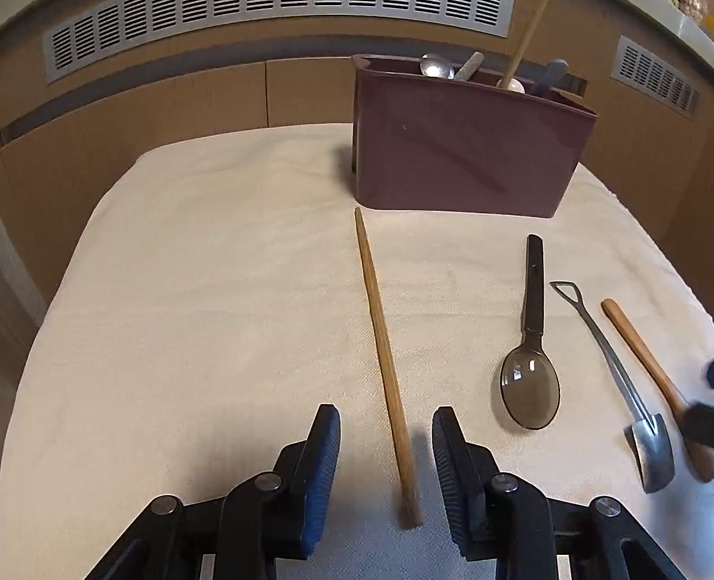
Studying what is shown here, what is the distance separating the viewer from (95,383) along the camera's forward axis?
0.148 m

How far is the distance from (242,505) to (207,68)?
17.29 inches

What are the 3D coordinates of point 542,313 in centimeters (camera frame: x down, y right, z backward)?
(1.2, 10.8, -18.6)

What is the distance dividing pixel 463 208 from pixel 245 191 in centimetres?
17.7

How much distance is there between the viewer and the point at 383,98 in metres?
0.197

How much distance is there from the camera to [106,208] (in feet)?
0.886

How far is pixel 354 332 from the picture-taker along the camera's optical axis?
177 mm

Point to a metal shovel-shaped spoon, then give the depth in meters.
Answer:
[612, 353], 0.170 meters

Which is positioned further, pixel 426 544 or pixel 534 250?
pixel 534 250

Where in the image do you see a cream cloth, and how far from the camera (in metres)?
(211,307), 0.186 metres

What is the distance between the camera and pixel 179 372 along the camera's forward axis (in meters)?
0.156

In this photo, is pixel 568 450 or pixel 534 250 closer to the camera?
pixel 568 450

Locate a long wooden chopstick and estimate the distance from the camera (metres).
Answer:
(383, 336), 0.175 metres

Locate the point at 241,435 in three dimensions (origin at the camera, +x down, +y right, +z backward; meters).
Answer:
(0.061, -0.050, -0.136)

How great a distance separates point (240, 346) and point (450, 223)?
6.66 inches

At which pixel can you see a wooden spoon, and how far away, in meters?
(640, 347), 0.169 meters

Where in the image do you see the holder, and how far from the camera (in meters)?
(469,158), 0.230 meters

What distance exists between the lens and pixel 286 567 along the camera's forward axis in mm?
98

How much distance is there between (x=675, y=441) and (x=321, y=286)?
23.1cm

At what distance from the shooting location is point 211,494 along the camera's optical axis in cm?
11.6

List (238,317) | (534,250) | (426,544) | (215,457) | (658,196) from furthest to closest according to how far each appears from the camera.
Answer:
1. (658,196)
2. (534,250)
3. (238,317)
4. (215,457)
5. (426,544)

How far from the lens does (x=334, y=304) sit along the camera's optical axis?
0.191m

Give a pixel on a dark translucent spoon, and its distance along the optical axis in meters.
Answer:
(532, 387), 0.152 meters
